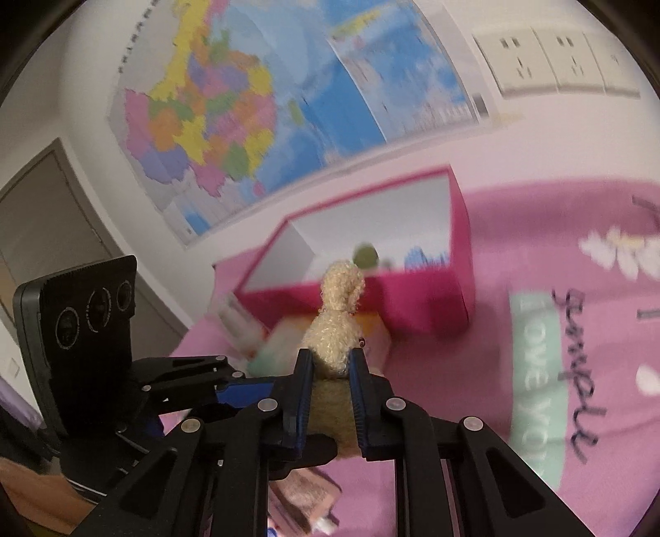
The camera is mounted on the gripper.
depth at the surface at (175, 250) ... 846 millimetres
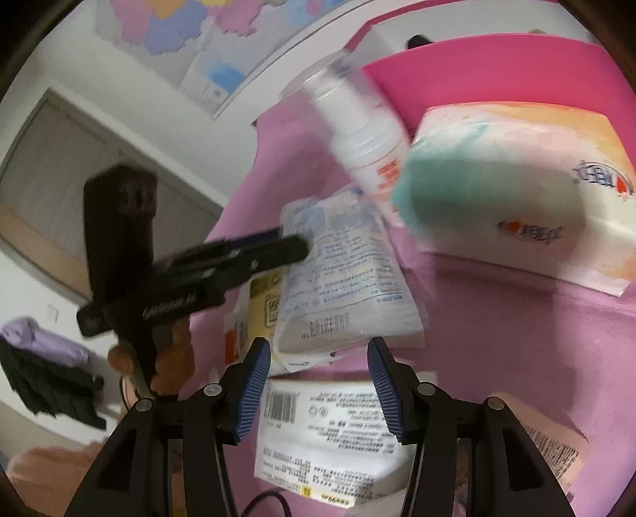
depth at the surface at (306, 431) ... 135 millimetres
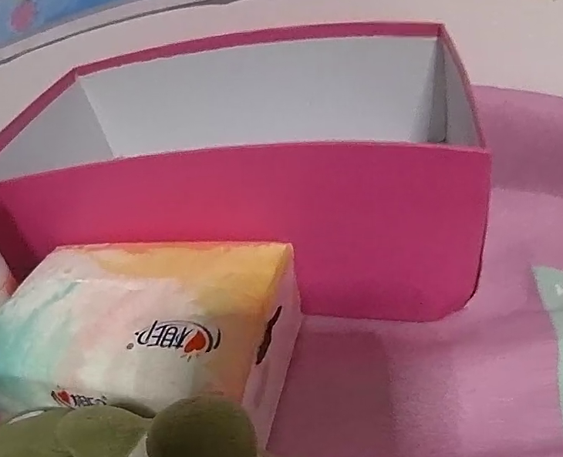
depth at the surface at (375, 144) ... 164 millimetres
